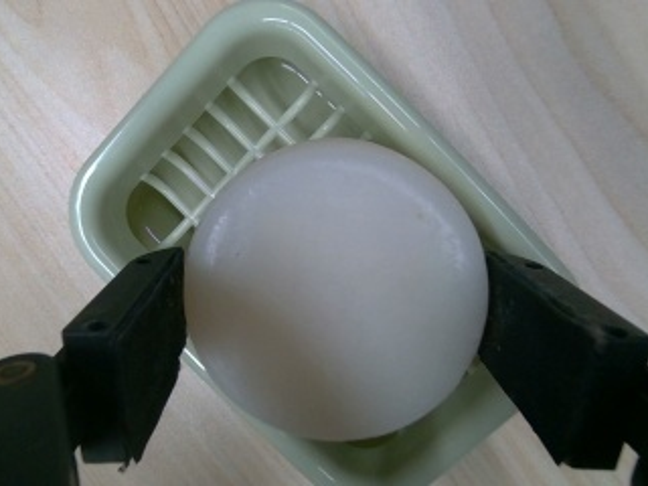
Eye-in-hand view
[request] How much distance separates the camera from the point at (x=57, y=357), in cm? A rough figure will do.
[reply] 6
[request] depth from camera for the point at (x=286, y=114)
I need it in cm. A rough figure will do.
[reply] 12
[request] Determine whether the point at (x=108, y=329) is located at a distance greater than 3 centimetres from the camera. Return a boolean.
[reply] True
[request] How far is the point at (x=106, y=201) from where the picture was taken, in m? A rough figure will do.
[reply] 0.11
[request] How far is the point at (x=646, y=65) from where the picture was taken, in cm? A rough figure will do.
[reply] 13
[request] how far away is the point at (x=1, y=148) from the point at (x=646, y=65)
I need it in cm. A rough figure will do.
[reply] 20
